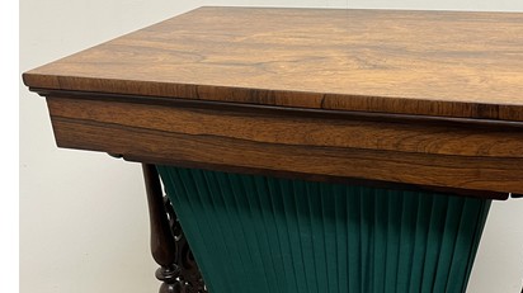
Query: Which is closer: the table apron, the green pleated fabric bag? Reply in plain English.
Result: The table apron is closer.
